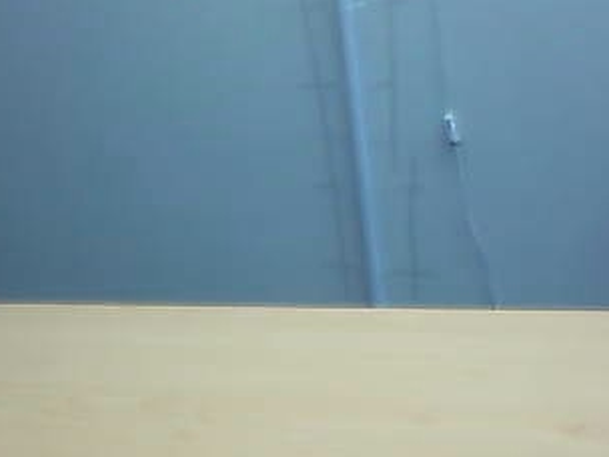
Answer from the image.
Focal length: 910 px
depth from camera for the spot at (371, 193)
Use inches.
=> 87.5 in
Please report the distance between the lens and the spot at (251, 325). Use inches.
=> 32.1 in
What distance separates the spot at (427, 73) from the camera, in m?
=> 2.097 m
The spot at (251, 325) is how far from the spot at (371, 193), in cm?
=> 143.3 cm
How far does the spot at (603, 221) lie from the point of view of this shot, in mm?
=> 2076 mm
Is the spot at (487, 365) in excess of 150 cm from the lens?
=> no
